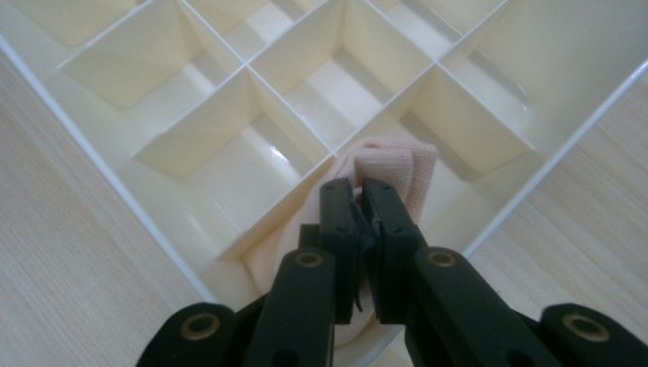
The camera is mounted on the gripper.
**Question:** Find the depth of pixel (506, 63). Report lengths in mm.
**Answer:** ~193 mm

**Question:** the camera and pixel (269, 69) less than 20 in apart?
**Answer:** yes

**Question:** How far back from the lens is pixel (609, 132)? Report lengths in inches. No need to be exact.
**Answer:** ~8 in

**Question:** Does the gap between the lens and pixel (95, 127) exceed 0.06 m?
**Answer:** yes

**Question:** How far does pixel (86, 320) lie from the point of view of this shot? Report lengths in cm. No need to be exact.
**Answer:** ~17 cm

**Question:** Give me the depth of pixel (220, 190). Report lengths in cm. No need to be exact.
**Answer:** ~18 cm

